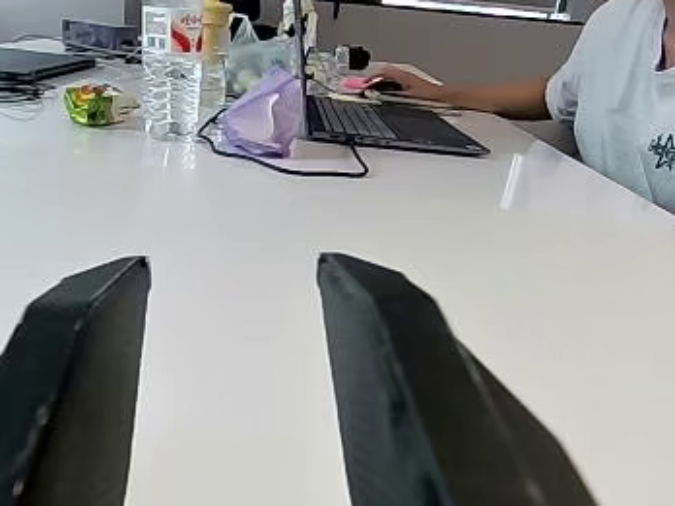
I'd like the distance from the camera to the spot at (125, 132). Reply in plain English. That's 69.7 cm.
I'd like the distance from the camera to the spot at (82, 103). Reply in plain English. That's 68.3 cm.
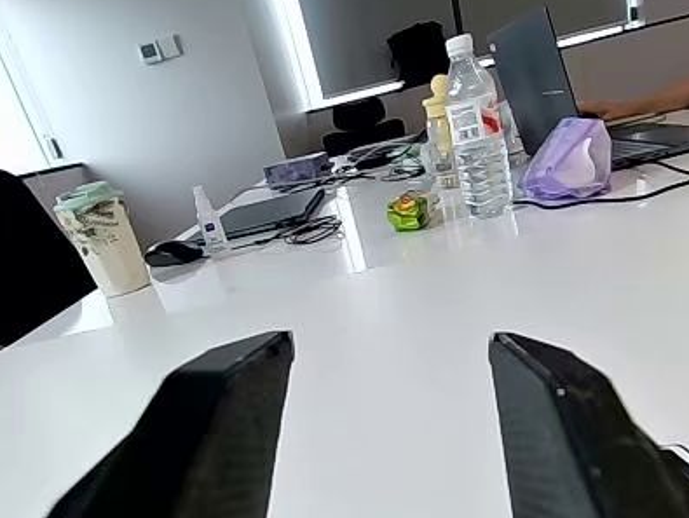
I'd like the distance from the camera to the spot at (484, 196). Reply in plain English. That's 70.7 cm.
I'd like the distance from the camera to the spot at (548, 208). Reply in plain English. That's 67.2 cm.
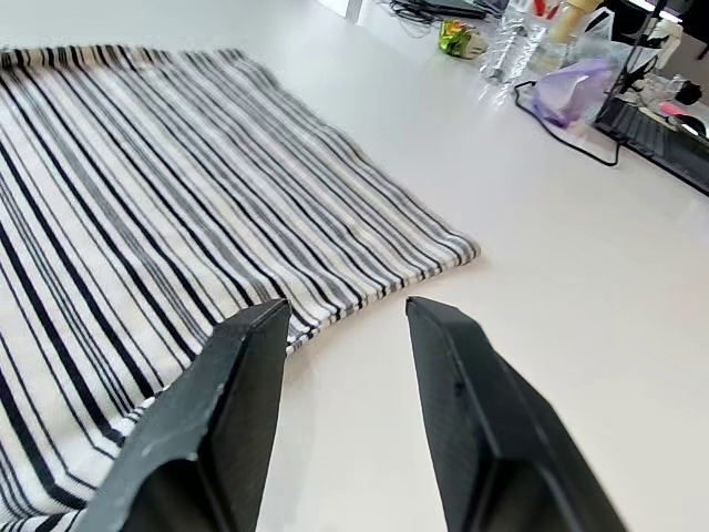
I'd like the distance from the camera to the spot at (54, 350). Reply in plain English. That's 13.6 cm.
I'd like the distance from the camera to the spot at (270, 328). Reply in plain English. That's 8.2 cm.
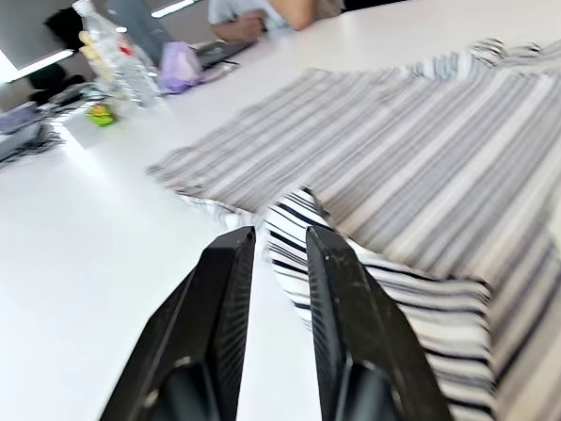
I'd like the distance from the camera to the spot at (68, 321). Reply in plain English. That's 21.0 cm.
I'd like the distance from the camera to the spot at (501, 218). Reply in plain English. That's 16.2 cm.
